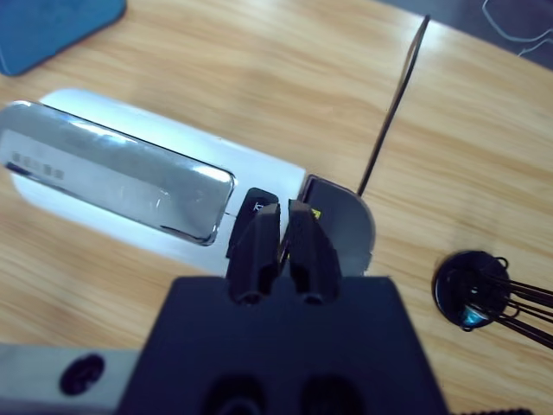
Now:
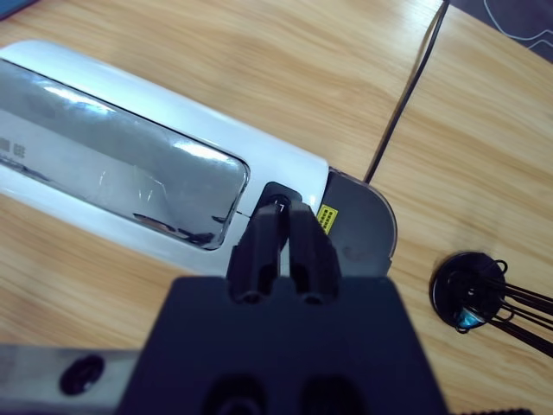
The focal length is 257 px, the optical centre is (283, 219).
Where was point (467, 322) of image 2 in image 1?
[470, 320]
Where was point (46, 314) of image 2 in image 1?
[77, 321]
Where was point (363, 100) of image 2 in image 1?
[354, 114]
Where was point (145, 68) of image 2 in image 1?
[160, 102]
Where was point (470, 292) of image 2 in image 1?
[473, 290]
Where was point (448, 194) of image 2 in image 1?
[442, 196]
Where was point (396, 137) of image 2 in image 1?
[387, 144]
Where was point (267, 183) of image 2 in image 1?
[249, 189]
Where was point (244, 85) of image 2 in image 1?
[246, 109]
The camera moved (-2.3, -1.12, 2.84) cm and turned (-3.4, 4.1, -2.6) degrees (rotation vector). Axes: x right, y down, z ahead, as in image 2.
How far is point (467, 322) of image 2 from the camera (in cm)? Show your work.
In image 1: (470, 320)
Lens distortion: small
Without the rotation = (470, 320) rotated by (3.4, -4.1, 2.6) degrees = (436, 306)
Shift in x = 436 - 467 = -31 px
Pixels from centre = 436 - 283 = 153 px
Depth = (focal length · move right - pixels from centre · move ahead) / shift = (257 · (-2.3) - 153 · 2.84) / (-31) = (-591.1 - 434.52) / (-31) = -1025.62 / (-31) = 33.1 cm
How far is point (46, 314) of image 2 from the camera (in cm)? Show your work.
In image 1: (77, 321)
Lens distortion: too large to triangulate
Estimated depth ≈ 34.2 cm
